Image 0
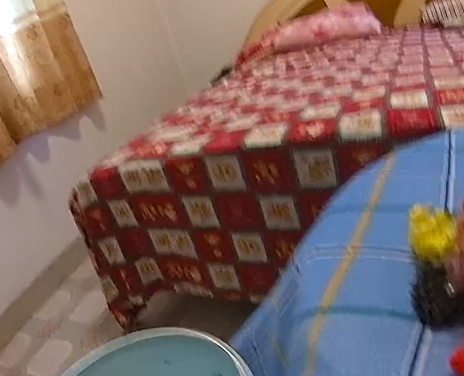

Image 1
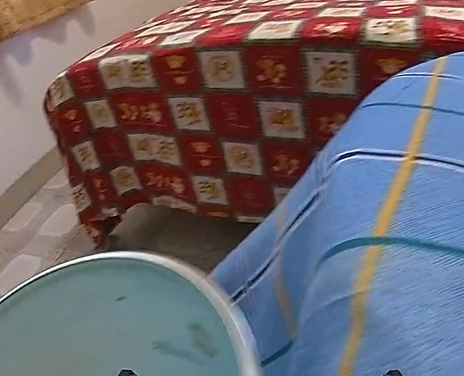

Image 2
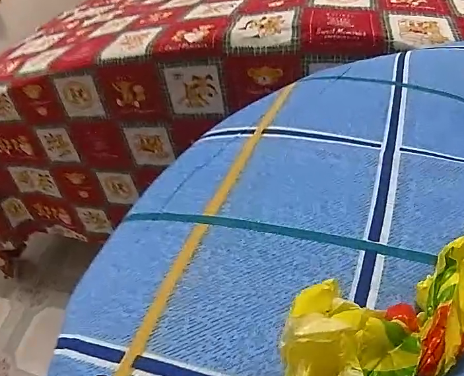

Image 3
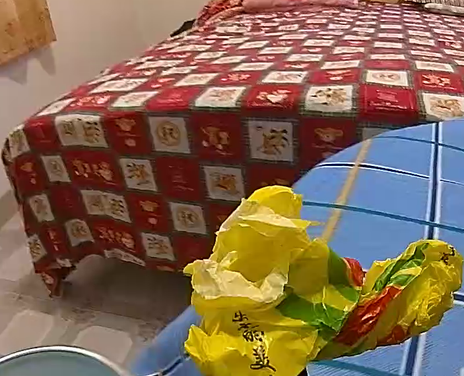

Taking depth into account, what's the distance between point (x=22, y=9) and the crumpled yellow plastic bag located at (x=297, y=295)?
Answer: 2.15 m
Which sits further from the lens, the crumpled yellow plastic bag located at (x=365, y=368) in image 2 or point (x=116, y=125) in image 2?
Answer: Point (x=116, y=125) in image 2
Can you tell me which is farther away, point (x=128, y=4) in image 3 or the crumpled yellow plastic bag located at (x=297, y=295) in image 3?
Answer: Point (x=128, y=4) in image 3
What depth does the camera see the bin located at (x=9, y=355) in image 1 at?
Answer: 0.24 m
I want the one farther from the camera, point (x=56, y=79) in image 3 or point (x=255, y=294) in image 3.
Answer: Point (x=56, y=79) in image 3
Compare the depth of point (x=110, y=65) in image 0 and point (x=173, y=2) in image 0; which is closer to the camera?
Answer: Point (x=110, y=65) in image 0
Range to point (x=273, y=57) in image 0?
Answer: 2.15 m
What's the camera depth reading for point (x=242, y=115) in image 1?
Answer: 0.78 m
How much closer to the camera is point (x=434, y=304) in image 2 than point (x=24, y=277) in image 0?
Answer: 1.60 m
